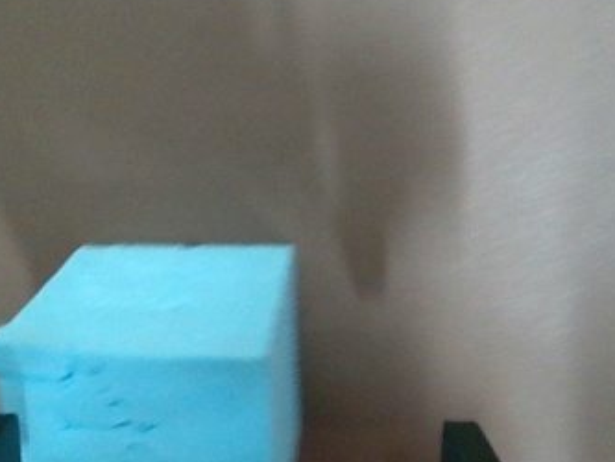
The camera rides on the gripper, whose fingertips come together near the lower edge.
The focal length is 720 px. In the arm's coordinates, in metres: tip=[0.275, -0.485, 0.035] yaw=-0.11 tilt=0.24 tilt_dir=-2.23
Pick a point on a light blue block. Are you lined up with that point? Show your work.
Light blue block: at (152, 411)
Where the gripper would land: (232, 457)
Offset right in the picture ≈ -0.013 m
Offset up in the picture ≈ 0.022 m
Picture right, in the arm's axes = (cos(yaw), sin(yaw)) = (cos(-0.11), sin(-0.11)) = (0.994, -0.110)
Picture up, in the arm's axes = (-sin(yaw), cos(yaw)) = (0.110, 0.994)
Move = offset right × picture right + offset up × picture up = -0.013 × (0.994, -0.110) + 0.022 × (0.110, 0.994) = (-0.011, 0.023) m
New position = tip + move = (0.275, -0.485) + (-0.011, 0.023) = (0.264, -0.462) m
Length of the move = √((-0.011)² + 0.023²) = 0.025 m
Lined up (within 0.02 m)? 0.025 ≥ 0.02, so no
